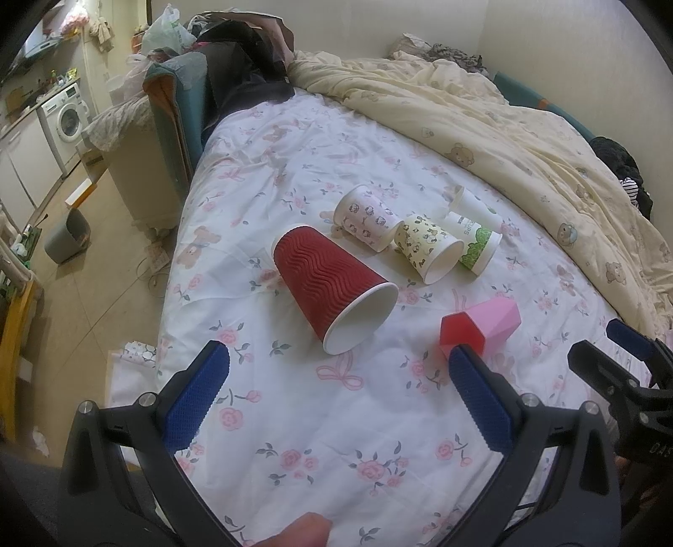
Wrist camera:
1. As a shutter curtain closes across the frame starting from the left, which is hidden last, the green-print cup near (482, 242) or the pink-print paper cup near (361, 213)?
the green-print cup
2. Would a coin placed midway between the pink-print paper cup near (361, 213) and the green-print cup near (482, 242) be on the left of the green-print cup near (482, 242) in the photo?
yes
